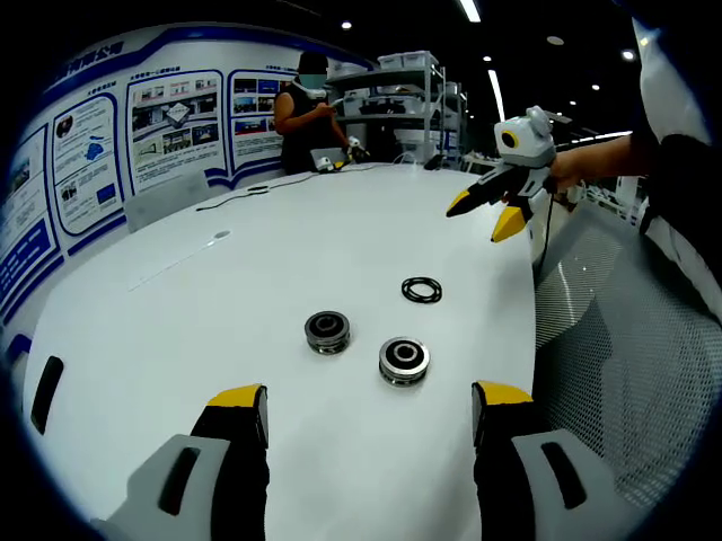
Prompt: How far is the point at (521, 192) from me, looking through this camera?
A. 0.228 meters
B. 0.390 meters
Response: A

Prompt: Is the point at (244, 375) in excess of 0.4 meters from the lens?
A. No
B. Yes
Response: A

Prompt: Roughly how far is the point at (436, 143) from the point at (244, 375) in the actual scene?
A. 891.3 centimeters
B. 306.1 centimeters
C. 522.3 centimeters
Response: B

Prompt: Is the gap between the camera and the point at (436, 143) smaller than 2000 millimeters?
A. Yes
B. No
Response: B

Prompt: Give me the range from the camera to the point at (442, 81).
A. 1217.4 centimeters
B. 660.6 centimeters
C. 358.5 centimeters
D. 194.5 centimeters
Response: D

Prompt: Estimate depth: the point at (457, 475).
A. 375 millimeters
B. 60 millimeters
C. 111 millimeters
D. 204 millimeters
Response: C

